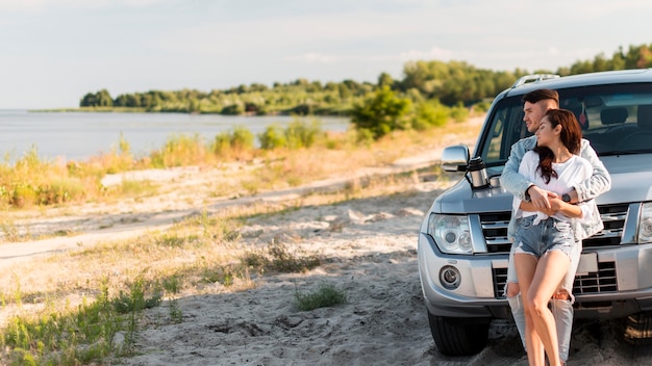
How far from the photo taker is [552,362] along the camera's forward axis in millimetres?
4434

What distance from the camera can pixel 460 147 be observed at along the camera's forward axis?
5781mm

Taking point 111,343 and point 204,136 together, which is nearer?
point 111,343

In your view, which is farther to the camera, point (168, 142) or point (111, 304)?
point (168, 142)

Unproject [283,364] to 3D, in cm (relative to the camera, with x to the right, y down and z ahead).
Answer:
(-30, 130, 604)

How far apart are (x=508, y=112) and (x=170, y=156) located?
79.2 ft

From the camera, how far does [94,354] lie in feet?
20.3

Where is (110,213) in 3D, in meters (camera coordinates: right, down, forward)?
(-4.65, 0.66, 18.27)

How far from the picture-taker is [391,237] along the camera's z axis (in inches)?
440

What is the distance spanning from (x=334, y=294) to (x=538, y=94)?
3.35 metres

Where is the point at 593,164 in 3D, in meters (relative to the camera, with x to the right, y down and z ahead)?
(1.51, -0.10, 4.77)

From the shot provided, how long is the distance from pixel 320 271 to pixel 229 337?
2.55m

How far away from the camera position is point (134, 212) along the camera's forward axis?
18.2 metres

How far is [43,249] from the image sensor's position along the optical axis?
13.0m

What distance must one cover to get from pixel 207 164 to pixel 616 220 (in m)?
25.3

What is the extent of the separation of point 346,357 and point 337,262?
12.0 ft

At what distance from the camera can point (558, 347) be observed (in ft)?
14.9

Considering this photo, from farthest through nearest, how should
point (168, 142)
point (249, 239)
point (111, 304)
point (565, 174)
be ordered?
1. point (168, 142)
2. point (249, 239)
3. point (111, 304)
4. point (565, 174)

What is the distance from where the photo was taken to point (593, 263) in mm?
4695

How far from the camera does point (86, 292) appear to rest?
8.95 metres

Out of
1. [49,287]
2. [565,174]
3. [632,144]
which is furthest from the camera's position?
[49,287]

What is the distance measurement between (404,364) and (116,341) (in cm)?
233

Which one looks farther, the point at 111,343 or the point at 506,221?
the point at 111,343
